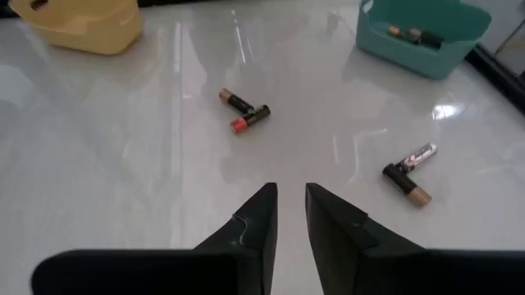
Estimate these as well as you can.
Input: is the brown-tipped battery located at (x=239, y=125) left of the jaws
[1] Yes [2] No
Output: [1]
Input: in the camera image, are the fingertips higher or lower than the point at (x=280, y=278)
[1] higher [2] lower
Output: [1]
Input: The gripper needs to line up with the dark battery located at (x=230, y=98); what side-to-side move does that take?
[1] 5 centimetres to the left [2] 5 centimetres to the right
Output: [1]
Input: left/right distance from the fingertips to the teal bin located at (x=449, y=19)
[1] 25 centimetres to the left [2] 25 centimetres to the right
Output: [2]
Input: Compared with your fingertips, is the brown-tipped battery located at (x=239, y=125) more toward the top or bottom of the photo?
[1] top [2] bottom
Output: [1]
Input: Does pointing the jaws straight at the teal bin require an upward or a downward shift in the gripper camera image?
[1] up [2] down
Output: [1]
